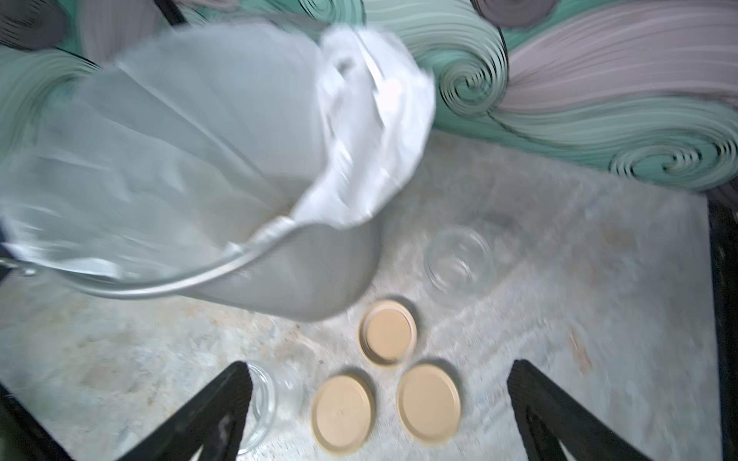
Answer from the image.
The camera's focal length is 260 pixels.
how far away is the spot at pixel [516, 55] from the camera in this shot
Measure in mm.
402
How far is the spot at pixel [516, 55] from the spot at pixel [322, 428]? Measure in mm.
575
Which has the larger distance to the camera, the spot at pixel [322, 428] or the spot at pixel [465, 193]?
spot at pixel [465, 193]
